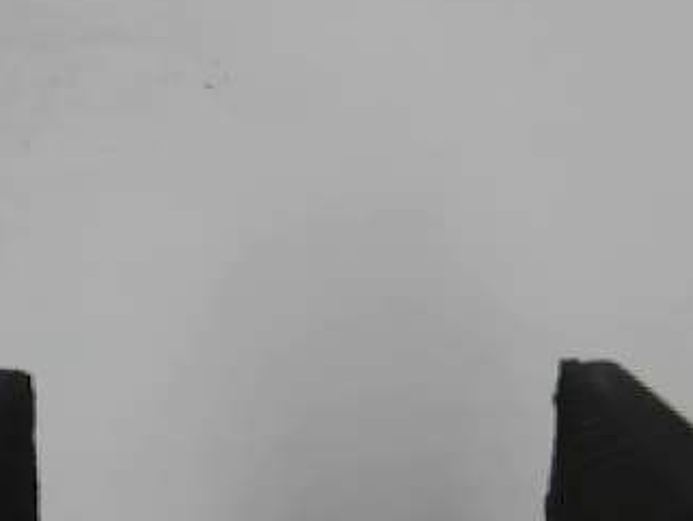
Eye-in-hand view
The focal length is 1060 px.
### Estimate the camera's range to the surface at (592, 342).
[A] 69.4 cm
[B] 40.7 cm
[B]

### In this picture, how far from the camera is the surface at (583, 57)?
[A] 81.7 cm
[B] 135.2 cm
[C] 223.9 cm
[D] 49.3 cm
[D]

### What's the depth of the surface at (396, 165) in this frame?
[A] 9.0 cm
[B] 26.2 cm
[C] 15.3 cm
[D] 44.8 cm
[D]

